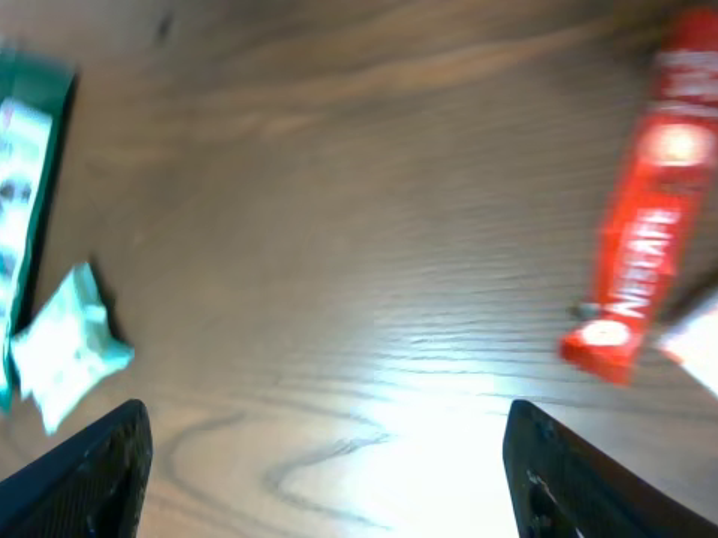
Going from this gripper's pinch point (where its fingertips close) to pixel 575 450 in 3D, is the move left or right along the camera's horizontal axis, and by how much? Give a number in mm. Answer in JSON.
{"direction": "right", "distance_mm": 40}

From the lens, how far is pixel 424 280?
0.262 meters

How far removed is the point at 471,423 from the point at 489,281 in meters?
0.076

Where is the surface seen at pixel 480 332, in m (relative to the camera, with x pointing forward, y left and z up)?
(0.253, -0.062, -0.032)

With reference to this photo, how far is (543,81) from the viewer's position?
229 mm

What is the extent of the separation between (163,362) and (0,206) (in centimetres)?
19.1

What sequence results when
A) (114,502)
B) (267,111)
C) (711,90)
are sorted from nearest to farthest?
(114,502) < (711,90) < (267,111)

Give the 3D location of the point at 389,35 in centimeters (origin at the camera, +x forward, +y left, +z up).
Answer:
(25.4, -1.6, 12.2)

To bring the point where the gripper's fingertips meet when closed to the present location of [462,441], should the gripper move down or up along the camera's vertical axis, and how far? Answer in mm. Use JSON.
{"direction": "down", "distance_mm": 58}

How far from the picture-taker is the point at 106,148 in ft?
1.125

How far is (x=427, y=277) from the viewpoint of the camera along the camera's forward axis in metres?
0.261

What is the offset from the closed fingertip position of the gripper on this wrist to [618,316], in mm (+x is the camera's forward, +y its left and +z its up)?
(125, -120, 14)

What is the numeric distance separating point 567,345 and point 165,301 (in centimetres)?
25.6

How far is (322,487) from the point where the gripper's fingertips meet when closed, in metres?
0.231

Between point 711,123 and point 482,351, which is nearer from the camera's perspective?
point 711,123

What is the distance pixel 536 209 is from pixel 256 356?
0.614 ft

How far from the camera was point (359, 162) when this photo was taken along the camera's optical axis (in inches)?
10.57

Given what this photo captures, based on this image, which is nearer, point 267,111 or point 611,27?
point 611,27

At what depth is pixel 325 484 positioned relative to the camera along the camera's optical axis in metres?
0.300

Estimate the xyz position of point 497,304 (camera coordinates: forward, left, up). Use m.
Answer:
(0.248, -0.068, -0.017)

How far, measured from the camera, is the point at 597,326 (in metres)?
0.227

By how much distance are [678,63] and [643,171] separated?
0.045 metres

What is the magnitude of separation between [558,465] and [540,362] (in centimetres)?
17.9

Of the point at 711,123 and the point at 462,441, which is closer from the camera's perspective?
the point at 711,123

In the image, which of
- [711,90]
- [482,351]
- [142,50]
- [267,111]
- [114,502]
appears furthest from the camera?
[142,50]

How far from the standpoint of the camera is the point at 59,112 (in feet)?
1.127

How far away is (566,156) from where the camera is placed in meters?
0.229
